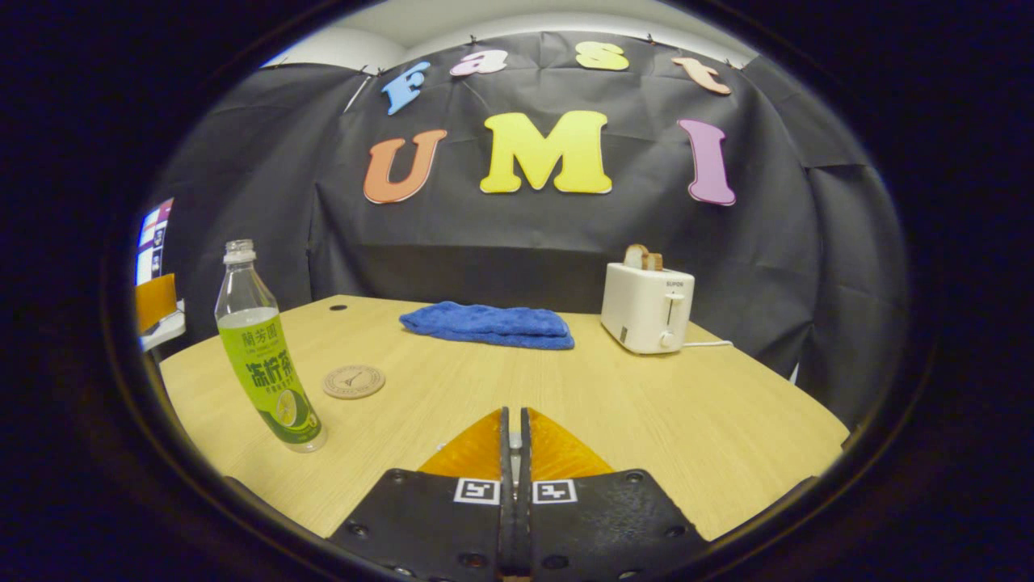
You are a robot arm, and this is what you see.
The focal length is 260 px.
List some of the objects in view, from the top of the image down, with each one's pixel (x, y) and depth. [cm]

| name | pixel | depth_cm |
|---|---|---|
| colorful letter decoration | [575, 137] | 54.9 |
| colorful letter decoration | [377, 188] | 68.9 |
| white toaster | [647, 311] | 40.2 |
| blue towel | [520, 326] | 49.1 |
| round wooden coaster | [349, 381] | 27.8 |

